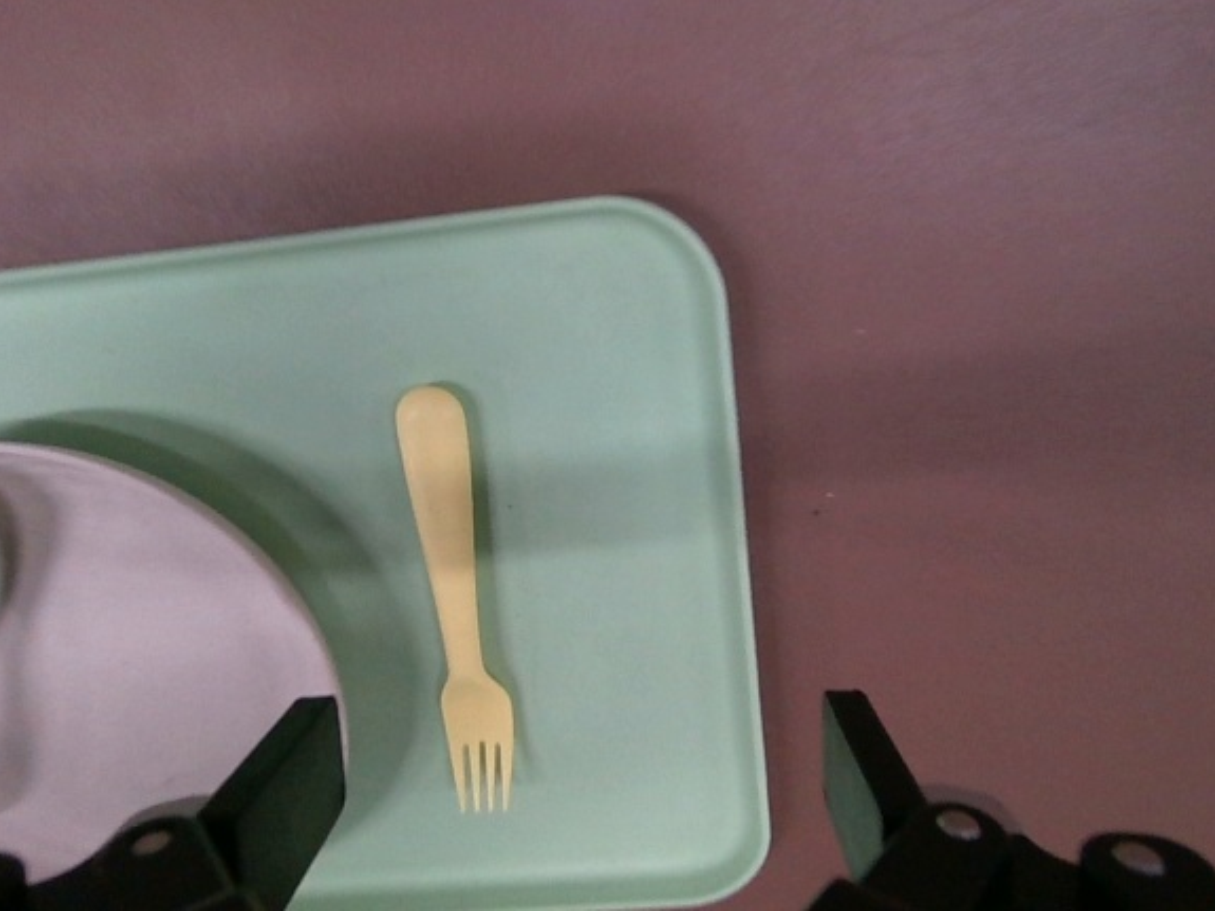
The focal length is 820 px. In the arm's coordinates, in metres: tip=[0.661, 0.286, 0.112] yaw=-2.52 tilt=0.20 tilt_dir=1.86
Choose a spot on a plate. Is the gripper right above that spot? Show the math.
Plate: at (151, 645)
Spot straight below the gripper: (622, 489)
Offset right in the picture ≈ -0.170 m
Offset up in the picture ≈ -0.062 m
Picture right, in the arm's axes = (cos(yaw), sin(yaw)) = (cos(-2.52), sin(-2.52)) = (-0.813, -0.582)
Picture up, in the arm's axes = (-sin(yaw), cos(yaw)) = (0.582, -0.813)
Move = offset right · picture right + offset up · picture up = -0.170 · (-0.813, -0.582) + (-0.062) · (0.582, -0.813) = (0.102, 0.149) m
Target = tip + move = (0.661, 0.286) + (0.102, 0.149) = (0.763, 0.435) m
Length of the move = √(0.102² + 0.149²) = 0.181 m
Lined up (within 0.02 m)? 0.181 ≥ 0.02, so no
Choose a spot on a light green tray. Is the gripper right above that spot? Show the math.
Light green tray: at (235, 370)
Spot straight below the gripper: (622, 489)
Offset right in the picture ≈ -0.124 m
Offset up in the picture ≈ 0.041 m
Picture right, in the arm's axes = (cos(yaw), sin(yaw)) = (cos(-2.52), sin(-2.52)) = (-0.813, -0.582)
Picture up, in the arm's axes = (-sin(yaw), cos(yaw)) = (0.582, -0.813)
Move = offset right · picture right + offset up · picture up = -0.124 · (-0.813, -0.582) + 0.041 · (0.582, -0.813) = (0.125, 0.039) m
Target = tip + move = (0.661, 0.286) + (0.125, 0.039) = (0.786, 0.325) m
Length of the move = √(0.125² + 0.039²) = 0.131 m
Lined up (within 0.02 m)? 0.131 ≥ 0.02, so no
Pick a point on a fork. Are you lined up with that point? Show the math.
Fork: at (432, 425)
Spot straight below the gripper: (622, 489)
Offset right in the picture ≈ -0.060 m
Offset up in the picture ≈ 0.022 m
Picture right, in the arm's axes = (cos(yaw), sin(yaw)) = (cos(-2.52), sin(-2.52)) = (-0.813, -0.582)
Picture up, in the arm's axes = (-sin(yaw), cos(yaw)) = (0.582, -0.813)
Move = offset right · picture right + offset up · picture up = -0.060 · (-0.813, -0.582) + 0.022 · (0.582, -0.813) = (0.062, 0.017) m
Target = tip + move = (0.661, 0.286) + (0.062, 0.017) = (0.723, 0.303) m
Length of the move = √(0.062² + 0.017²) = 0.064 m
Lined up (within 0.02 m)? 0.064 ≥ 0.02, so no
